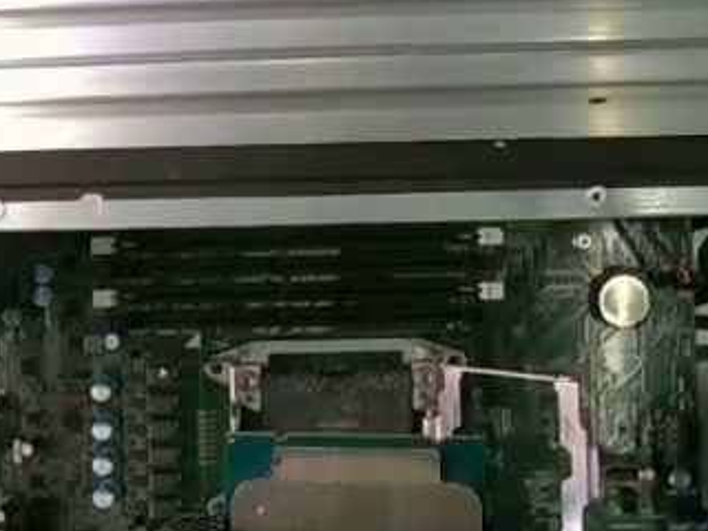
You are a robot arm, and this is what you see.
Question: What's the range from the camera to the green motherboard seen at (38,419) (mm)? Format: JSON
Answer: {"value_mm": 344}

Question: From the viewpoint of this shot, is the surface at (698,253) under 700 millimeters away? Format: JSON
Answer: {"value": true}

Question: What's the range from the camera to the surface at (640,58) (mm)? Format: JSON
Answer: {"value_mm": 375}

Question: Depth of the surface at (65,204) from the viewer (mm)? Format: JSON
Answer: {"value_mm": 197}

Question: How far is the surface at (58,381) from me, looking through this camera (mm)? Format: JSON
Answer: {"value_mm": 345}

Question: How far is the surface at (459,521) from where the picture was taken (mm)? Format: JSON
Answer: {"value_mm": 151}

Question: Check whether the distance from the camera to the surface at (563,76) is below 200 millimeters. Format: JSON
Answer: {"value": false}

